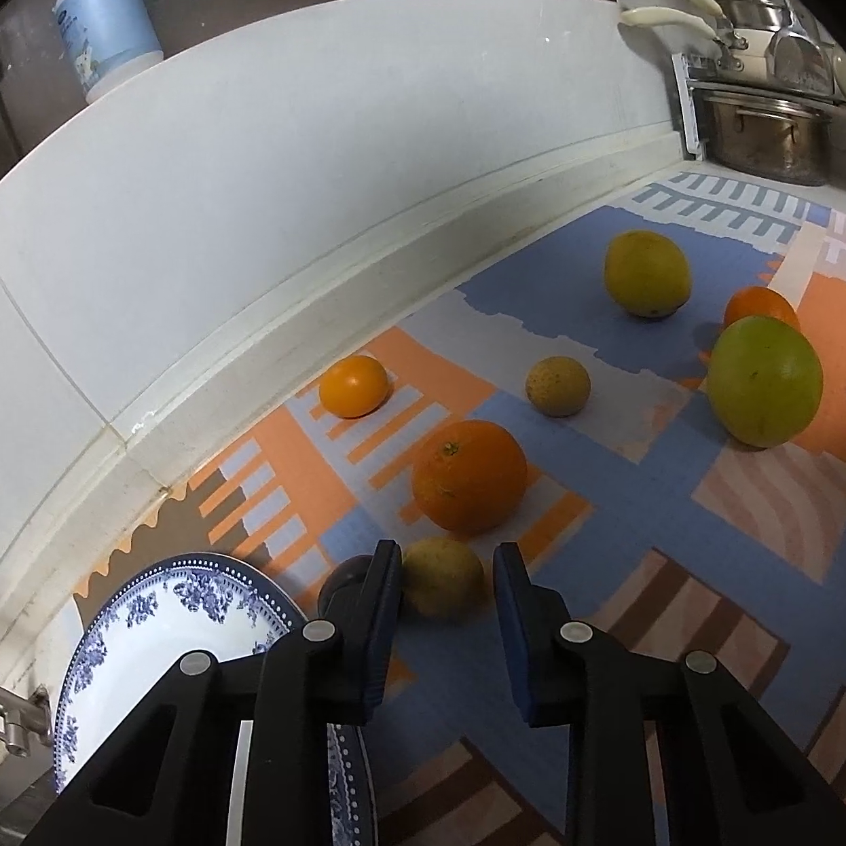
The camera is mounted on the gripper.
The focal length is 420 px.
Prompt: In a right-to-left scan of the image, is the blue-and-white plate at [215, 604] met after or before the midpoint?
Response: after

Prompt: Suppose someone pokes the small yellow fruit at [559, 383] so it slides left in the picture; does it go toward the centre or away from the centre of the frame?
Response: toward the centre

